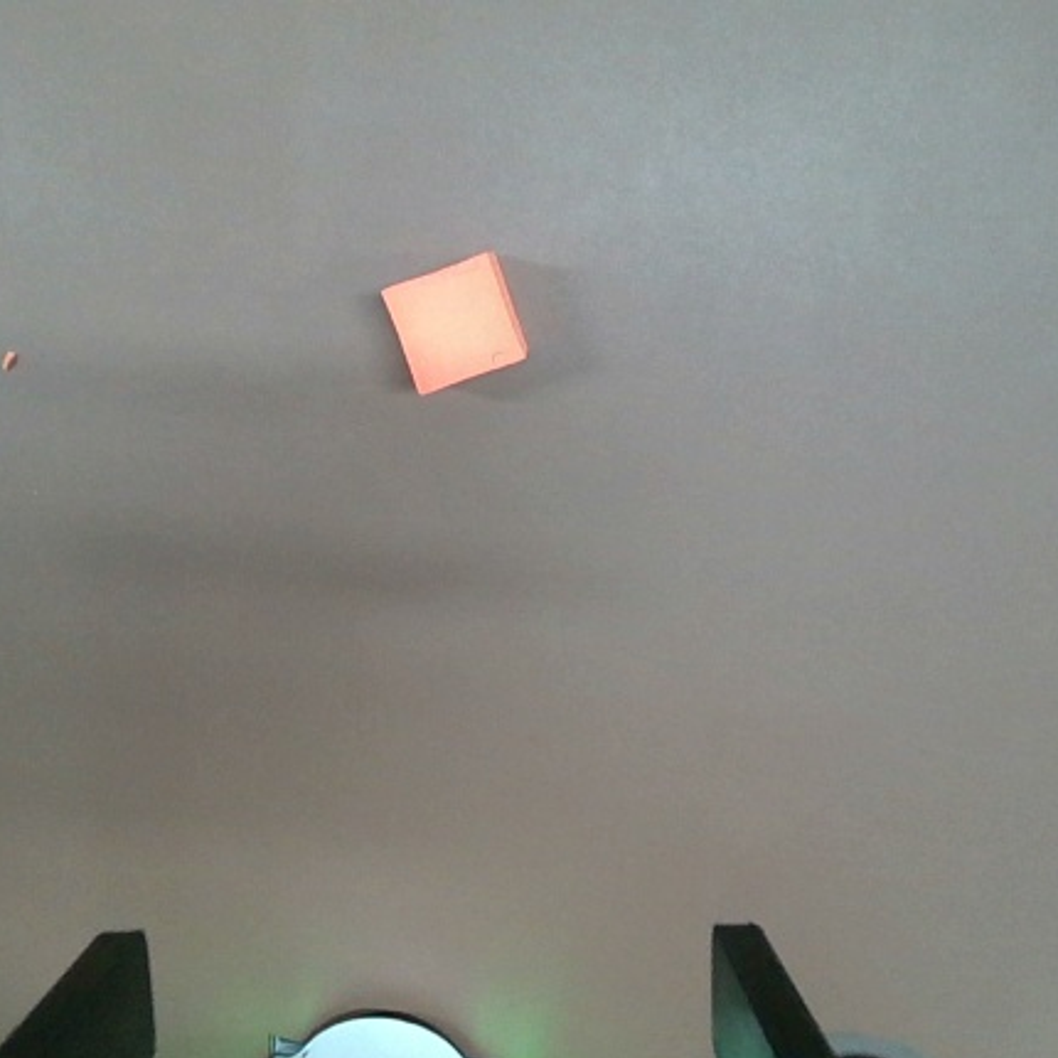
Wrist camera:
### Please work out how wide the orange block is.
0.066 m

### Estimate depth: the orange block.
0.516 m

